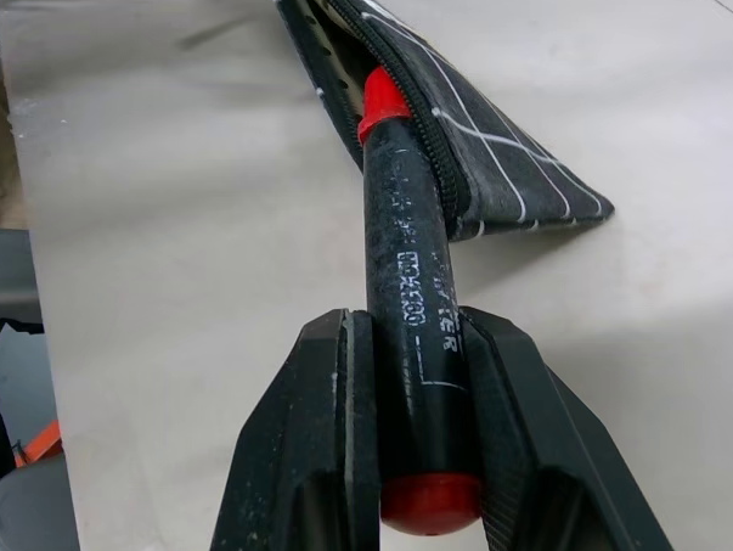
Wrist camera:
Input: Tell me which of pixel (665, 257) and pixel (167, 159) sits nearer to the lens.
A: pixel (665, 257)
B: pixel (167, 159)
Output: A: pixel (665, 257)
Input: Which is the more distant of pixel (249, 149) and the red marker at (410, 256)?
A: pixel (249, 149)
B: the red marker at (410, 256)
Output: A: pixel (249, 149)
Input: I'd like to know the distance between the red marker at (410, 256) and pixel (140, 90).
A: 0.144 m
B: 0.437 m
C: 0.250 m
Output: C: 0.250 m
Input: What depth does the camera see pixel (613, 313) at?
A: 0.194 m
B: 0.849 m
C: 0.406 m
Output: A: 0.194 m
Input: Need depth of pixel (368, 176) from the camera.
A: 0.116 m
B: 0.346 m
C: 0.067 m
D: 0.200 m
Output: A: 0.116 m
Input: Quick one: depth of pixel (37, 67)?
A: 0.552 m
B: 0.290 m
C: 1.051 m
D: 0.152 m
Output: B: 0.290 m
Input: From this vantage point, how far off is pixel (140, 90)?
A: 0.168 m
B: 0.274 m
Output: B: 0.274 m
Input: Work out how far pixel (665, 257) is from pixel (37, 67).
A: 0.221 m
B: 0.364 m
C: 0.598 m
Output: B: 0.364 m
